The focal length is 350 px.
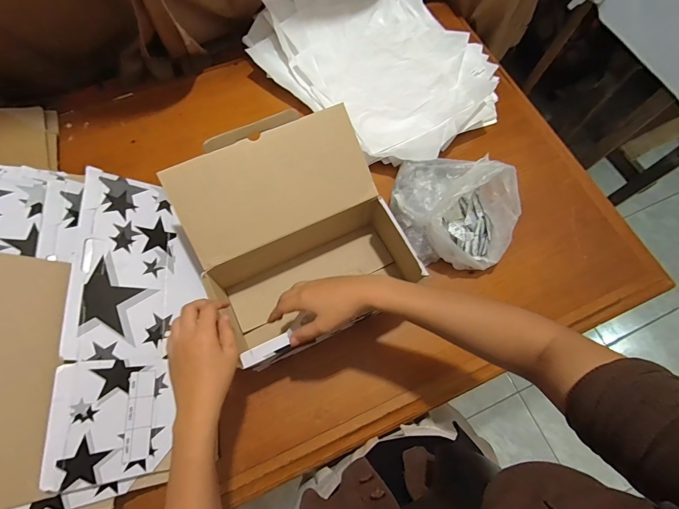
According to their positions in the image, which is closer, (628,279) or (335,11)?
(628,279)

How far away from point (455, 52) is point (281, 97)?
0.364 m

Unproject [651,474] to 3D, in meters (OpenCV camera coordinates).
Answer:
(0.200, 0.141, 0.224)

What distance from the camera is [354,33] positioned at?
727 millimetres

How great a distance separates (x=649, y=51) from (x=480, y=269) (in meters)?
0.761

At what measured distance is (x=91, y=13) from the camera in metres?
0.615

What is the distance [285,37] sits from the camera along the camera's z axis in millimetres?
675

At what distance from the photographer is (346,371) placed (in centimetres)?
53.1

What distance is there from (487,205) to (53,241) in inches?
25.16

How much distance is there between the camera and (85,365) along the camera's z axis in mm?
421

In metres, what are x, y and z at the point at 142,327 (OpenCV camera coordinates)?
(-0.279, 0.104, 0.477)

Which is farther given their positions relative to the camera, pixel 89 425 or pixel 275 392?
pixel 275 392

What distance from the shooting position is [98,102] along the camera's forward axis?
71.1 centimetres

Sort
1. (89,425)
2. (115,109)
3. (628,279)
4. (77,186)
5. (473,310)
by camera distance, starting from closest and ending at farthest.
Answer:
(473,310), (89,425), (77,186), (628,279), (115,109)

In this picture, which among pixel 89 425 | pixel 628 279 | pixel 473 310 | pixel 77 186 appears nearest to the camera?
pixel 473 310

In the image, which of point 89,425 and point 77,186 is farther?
point 77,186

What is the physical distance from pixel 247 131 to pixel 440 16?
598mm

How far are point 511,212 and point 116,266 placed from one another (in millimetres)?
591

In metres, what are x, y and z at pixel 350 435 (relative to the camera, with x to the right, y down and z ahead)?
(0.016, 0.270, 0.510)

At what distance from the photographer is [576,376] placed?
0.294 meters

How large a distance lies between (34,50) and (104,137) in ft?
0.646

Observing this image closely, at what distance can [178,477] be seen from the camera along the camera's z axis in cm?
31.4

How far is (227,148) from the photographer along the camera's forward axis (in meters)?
0.475
